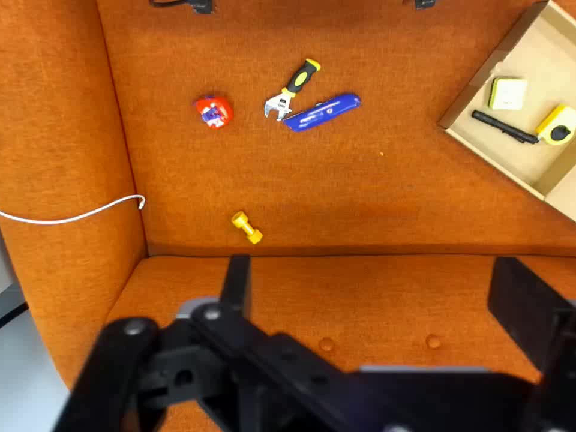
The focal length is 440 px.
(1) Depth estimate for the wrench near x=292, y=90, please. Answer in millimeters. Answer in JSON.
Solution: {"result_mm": 775}
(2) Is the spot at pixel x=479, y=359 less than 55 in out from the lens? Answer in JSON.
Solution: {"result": true}
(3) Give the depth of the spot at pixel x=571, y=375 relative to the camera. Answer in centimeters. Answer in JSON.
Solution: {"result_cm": 8.6}
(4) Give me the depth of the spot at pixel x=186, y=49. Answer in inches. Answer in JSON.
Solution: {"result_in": 30.3}
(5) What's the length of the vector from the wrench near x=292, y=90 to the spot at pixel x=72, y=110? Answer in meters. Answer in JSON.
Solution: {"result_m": 0.362}
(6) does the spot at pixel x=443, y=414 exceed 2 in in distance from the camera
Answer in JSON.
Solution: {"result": true}
